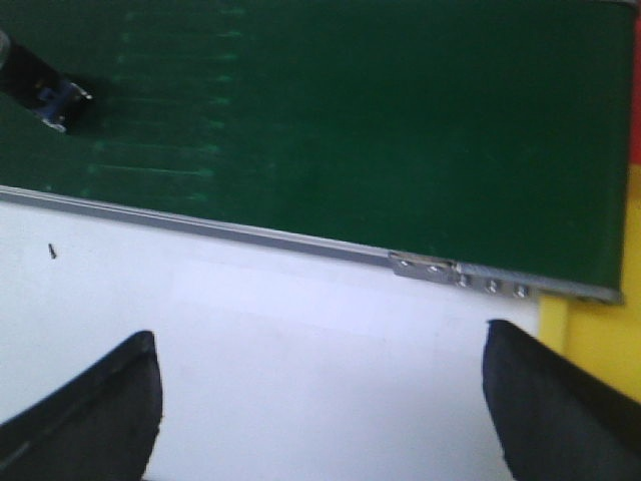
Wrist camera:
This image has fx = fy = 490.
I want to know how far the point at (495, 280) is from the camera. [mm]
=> roughly 244 mm
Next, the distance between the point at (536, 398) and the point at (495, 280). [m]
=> roughly 0.158 m
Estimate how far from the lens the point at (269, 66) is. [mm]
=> roughly 287 mm
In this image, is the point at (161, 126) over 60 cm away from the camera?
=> no
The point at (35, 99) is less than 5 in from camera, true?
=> no
